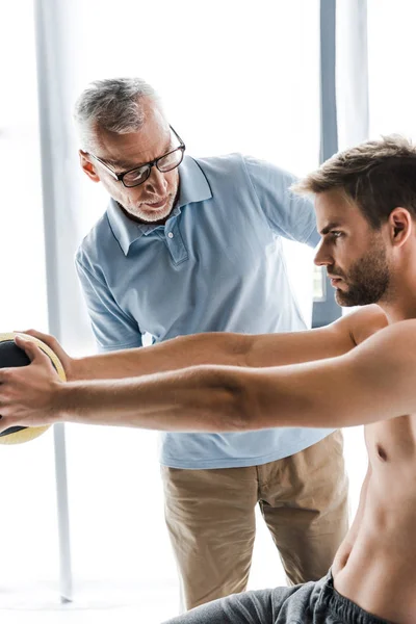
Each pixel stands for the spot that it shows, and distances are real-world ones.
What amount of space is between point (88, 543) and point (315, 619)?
1.71m

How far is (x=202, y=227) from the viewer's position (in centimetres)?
192

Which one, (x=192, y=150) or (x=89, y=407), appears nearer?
(x=89, y=407)

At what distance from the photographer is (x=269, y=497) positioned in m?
2.02

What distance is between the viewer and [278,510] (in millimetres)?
2045

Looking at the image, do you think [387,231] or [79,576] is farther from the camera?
[79,576]

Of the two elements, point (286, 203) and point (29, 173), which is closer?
point (286, 203)

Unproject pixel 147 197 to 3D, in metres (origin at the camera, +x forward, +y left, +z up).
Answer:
(1.82, 0.14, 0.27)

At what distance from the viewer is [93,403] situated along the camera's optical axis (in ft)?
4.12

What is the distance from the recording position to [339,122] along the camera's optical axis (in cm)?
270

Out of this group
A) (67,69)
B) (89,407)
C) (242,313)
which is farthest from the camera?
(67,69)

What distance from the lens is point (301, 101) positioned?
2.65 m

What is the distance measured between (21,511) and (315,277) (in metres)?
1.46

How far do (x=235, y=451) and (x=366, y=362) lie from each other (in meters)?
0.86

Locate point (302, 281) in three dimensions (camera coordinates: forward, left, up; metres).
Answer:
(2.57, -0.31, 0.10)

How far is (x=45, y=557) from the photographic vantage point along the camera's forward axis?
305cm

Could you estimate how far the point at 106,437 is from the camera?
2852 mm

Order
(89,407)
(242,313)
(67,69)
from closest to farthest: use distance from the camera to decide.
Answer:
1. (89,407)
2. (242,313)
3. (67,69)

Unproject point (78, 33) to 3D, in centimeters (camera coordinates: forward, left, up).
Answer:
(262, 44, 95)

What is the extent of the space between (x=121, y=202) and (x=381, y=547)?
1.01 m

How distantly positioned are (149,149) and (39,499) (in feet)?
5.59

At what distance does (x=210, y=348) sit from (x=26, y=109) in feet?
4.79

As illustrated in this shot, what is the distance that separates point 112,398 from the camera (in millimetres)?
1238
